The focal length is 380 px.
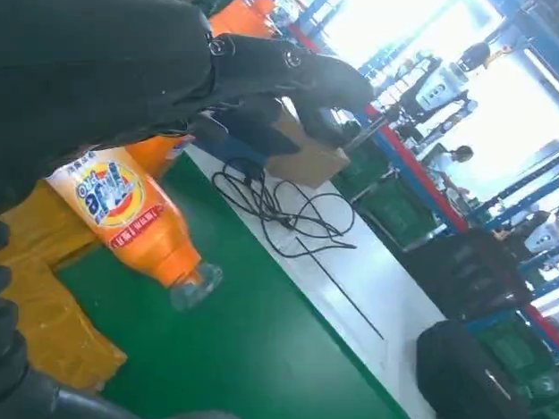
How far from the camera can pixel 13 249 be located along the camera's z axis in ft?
1.06

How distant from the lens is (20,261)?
12.70 inches

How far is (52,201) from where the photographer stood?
0.39 meters

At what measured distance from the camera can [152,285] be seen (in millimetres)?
414

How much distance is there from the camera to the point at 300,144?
0.85 m

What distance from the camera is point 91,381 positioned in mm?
302
